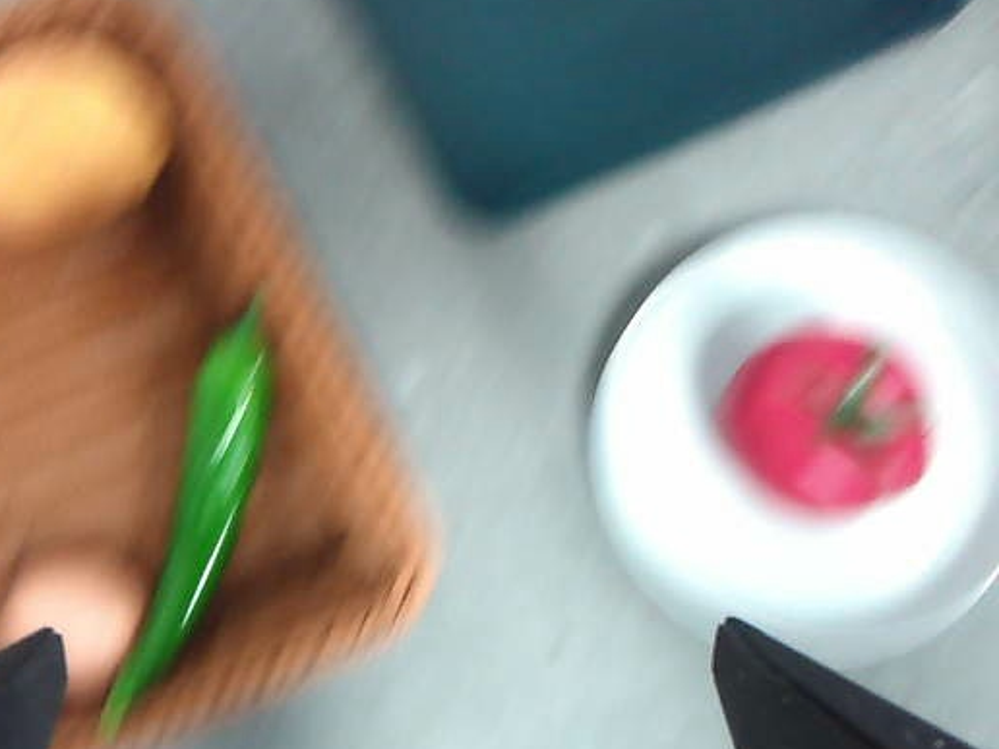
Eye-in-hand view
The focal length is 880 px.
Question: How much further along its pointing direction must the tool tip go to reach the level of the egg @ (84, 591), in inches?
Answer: 8.0 inches

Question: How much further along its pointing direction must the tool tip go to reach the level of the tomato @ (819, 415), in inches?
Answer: 8.4 inches

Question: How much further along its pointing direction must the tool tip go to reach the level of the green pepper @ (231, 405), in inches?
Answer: 9.1 inches

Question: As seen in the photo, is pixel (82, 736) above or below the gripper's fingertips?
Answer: below

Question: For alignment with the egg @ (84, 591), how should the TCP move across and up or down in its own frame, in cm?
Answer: 12.4 centimeters to the left / 11.0 centimeters down

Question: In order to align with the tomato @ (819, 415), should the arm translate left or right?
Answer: right

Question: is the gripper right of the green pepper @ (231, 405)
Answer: yes

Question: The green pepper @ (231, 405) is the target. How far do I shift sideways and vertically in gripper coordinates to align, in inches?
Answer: 2.6 inches to the left / 1.6 inches down

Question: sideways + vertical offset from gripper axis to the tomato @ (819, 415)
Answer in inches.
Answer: 6.4 inches to the right / 1.6 inches down

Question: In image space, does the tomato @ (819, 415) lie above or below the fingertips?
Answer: above

